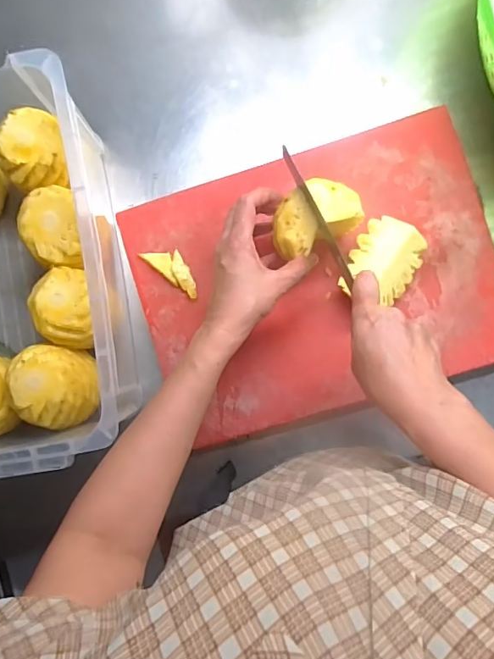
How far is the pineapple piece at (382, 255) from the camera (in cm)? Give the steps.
Edge pixels: (423, 236), (380, 301)
True span ≈ 8.6 cm
Span in pixels = √((423 − 380)² + (301 − 236)²) = 78 px
Focal length ≈ 490 px
Depth = focal length × true span / span in pixels = 490 × 8.6 / 78 = 54.0 cm
